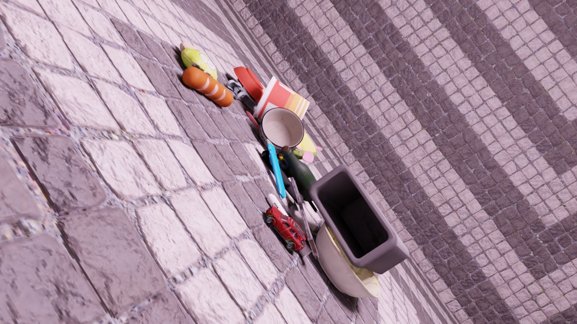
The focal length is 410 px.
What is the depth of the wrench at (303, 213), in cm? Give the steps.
Edge pixels: (292, 177), (317, 259)
Actual size parallel to the image plane ≈ 17.3 cm
Apparent size = √((317 − 292)² + (259 − 177)²) = 86 px
Depth = focal length × actual size ÷ apparent size = 410 × 17.3 ÷ 86 = 82.5 cm
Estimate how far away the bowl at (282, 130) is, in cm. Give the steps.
Edge pixels: (260, 127), (303, 127)
Actual size parallel to the image plane ≈ 11.2 cm
Apparent size = 303 − 260 = 43 px
Depth = focal length × actual size ÷ apparent size = 410 × 11.2 ÷ 43 = 106.8 cm
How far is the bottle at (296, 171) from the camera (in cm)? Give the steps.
Edge pixels: (281, 150), (312, 200)
Actual size parallel to the image plane ≈ 13.9 cm
Apparent size = √((312 − 281)² + (200 − 150)²) = 59 px
Depth = focal length × actual size ÷ apparent size = 410 × 13.9 ÷ 59 = 96.6 cm
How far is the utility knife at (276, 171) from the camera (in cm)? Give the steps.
Edge pixels: (268, 139), (283, 198)
Actual size parallel to the image plane ≈ 13.4 cm
Apparent size = √((283 − 268)² + (198 − 139)²) = 61 px
Depth = focal length × actual size ÷ apparent size = 410 × 13.4 ÷ 61 = 90.1 cm
